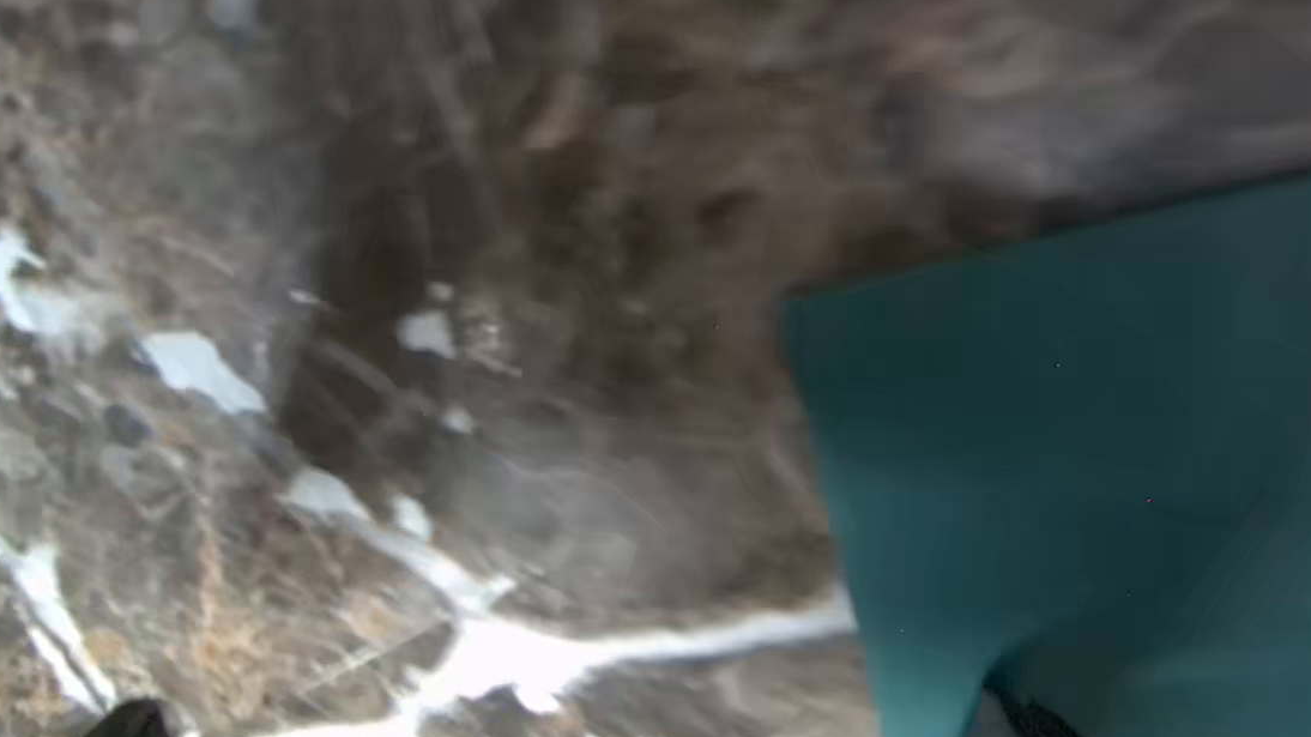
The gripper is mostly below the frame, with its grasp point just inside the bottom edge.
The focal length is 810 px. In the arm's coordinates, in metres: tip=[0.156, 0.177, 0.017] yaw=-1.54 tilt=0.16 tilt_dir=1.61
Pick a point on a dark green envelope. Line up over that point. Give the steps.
Dark green envelope: at (1286, 459)
Spot straight below the gripper: (584, 662)
Gap right in the picture ≈ 0.066 m
Gap up in the picture ≈ 0.040 m
Picture right, in the arm's axes = (cos(yaw), sin(yaw)) = (cos(-1.54), sin(-1.54)) = (0.031, -1.000)
Picture up, in the arm's axes = (-sin(yaw), cos(yaw)) = (1.000, 0.031)
Move = gap right * picture right + gap up * picture up = 0.066 * (0.031, -1.000) + 0.040 * (1.000, 0.031) = (0.042, -0.065) m
New position = tip + move = (0.156, 0.177) + (0.042, -0.065) = (0.198, 0.112) m
Length of the move = sqrt(0.042^2 + (-0.065)^2) = 0.077 m
Lined up to begin with (within 0.02 m)? 0.077 >= 0.02, so no
